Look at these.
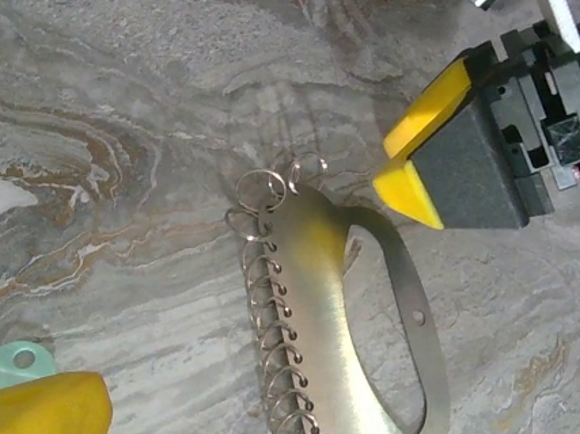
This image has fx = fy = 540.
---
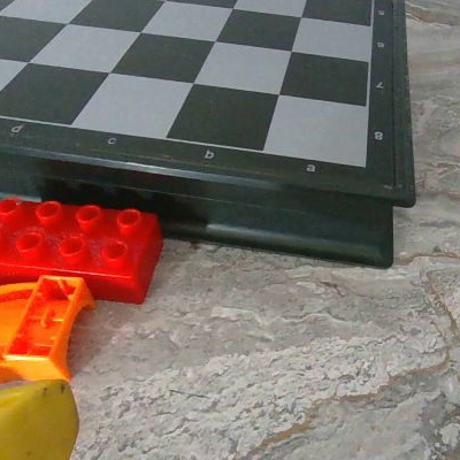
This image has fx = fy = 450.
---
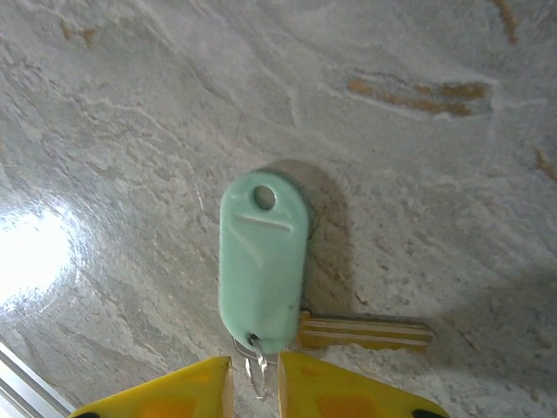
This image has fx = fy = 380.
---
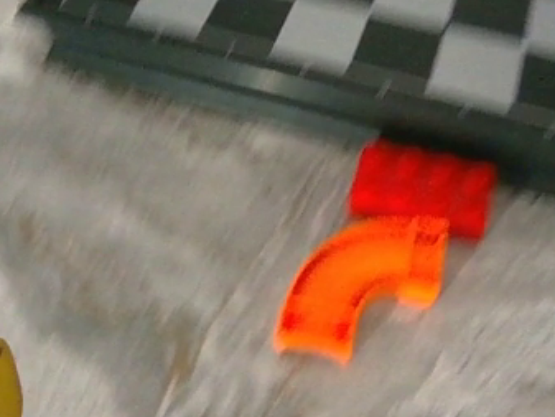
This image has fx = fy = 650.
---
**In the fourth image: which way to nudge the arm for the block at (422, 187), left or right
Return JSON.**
{"estimate": "right"}

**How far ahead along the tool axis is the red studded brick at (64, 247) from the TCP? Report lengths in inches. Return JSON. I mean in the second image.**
{"estimate_in": 3.0}

